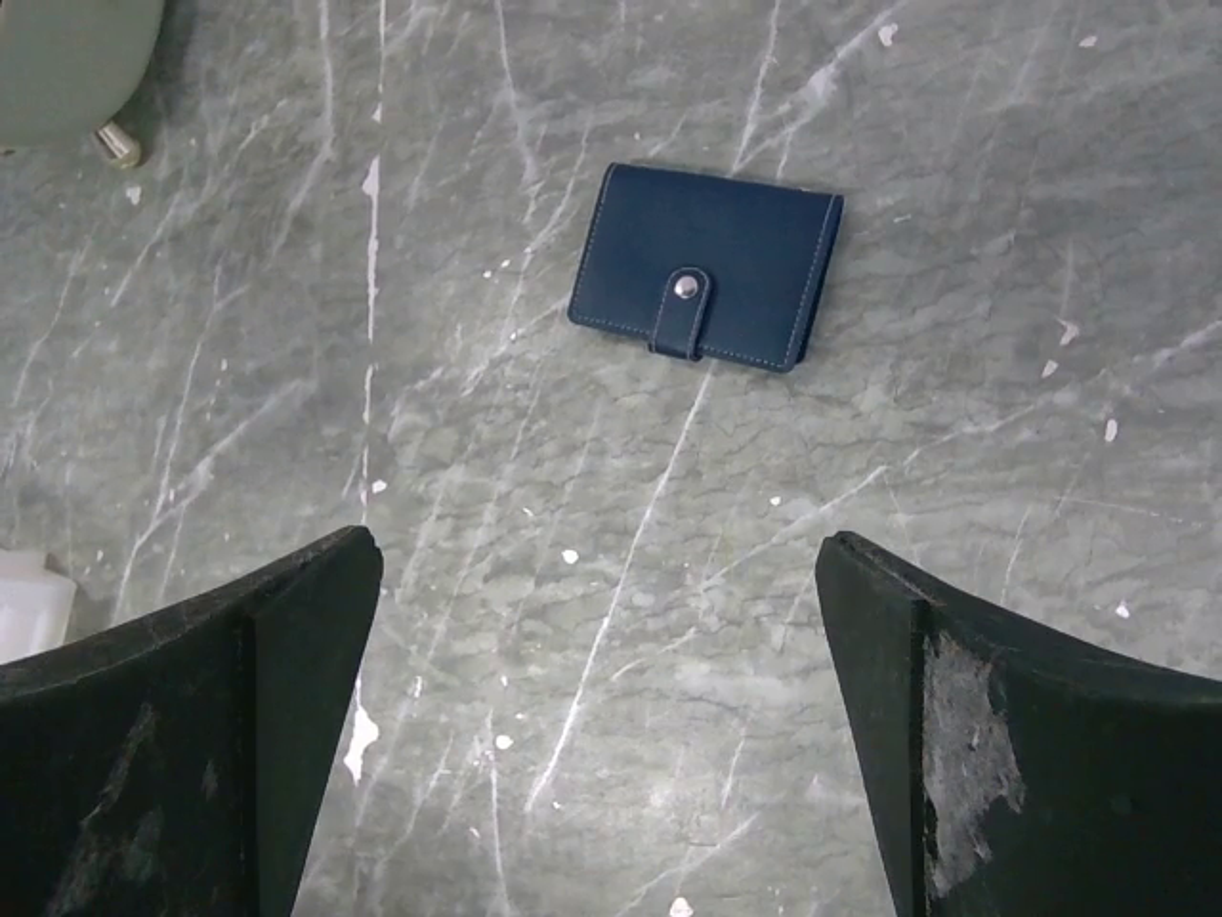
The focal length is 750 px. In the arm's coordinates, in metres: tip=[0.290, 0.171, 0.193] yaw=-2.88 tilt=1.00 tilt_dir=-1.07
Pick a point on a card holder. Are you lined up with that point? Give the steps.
Card holder: at (705, 291)
Going straight down, the gripper lands at: (769, 525)
Gap right in the picture ~ -0.022 m
Gap up in the picture ~ 0.098 m
Picture right, in the arm's axes = (cos(yaw), sin(yaw)) = (cos(-2.88), sin(-2.88)) = (-0.966, -0.259)
Picture up, in the arm's axes = (-sin(yaw), cos(yaw)) = (0.259, -0.966)
Move = gap right * picture right + gap up * picture up = -0.022 * (-0.966, -0.259) + 0.098 * (0.259, -0.966) = (0.047, -0.089) m
Goal = tip + move = (0.290, 0.171) + (0.047, -0.089) = (0.337, 0.082) m
Distance to move = sqrt(0.047**2 + (-0.089)**2) = 0.101 m
Lined up (within 0.02 m)? 0.101 >= 0.02, so no
